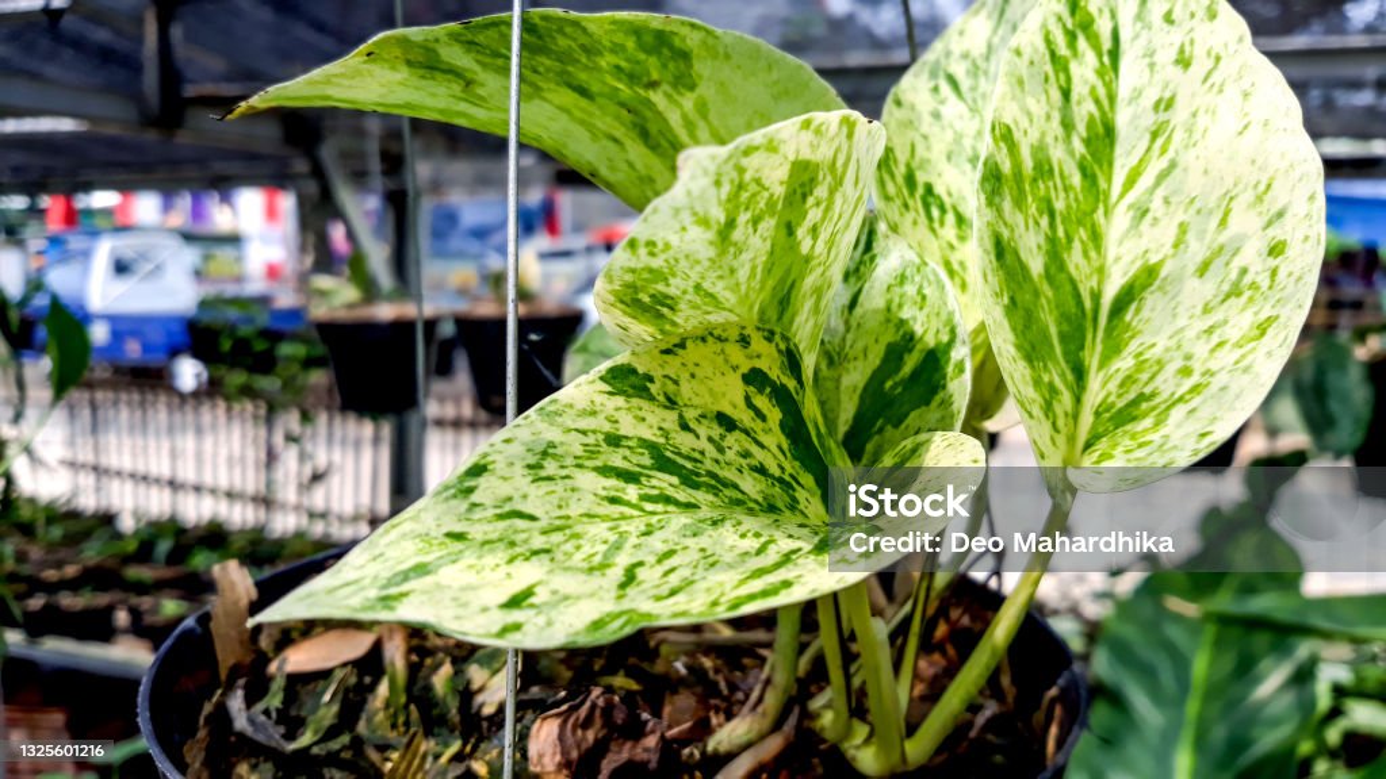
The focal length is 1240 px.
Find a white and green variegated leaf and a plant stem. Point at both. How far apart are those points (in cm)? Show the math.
White and green variegated leaf: at (574, 89), depth ≈ 21.9 cm
Plant stem: at (988, 647), depth ≈ 22.4 cm
Gap across the image ≈ 12.4 cm
Depth gap = 22.4 - 21.9 = 0.5 cm
Straight-line distance = √(gap across the image² + depth gap²) = √(12.4² + 0.5²) = 12.4 cm
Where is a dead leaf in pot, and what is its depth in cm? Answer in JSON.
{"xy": [232, 614], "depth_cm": 25.8}
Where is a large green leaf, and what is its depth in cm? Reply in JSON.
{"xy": [620, 509], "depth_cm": 18.5}
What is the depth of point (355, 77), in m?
0.205
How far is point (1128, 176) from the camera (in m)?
0.204
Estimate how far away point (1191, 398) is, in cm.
20.2
